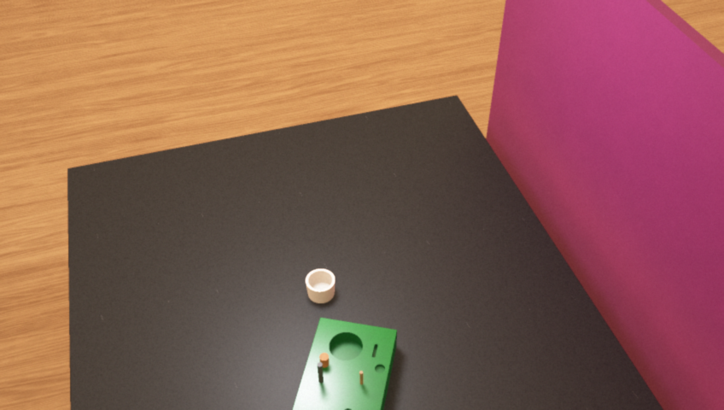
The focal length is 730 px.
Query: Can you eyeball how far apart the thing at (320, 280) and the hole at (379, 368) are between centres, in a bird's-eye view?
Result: 193 millimetres
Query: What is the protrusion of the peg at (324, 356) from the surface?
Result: 18 millimetres
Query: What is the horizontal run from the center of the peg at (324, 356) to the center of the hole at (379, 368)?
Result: 79 millimetres
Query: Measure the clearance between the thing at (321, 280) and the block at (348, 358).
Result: 57 millimetres
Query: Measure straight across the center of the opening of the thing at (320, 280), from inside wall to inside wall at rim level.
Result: 39 millimetres
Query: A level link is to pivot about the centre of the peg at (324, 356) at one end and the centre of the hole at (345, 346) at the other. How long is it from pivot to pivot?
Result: 42 millimetres
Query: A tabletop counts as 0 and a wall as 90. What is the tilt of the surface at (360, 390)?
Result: 0 deg
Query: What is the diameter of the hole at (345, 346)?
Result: 49 millimetres
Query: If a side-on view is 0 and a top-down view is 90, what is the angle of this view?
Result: 45 deg
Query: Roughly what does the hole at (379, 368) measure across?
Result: 15 millimetres
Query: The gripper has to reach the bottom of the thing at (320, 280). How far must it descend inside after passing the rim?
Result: 28 millimetres
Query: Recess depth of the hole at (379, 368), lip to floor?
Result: 5 millimetres
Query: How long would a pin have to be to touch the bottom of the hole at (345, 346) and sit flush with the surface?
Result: 19 millimetres
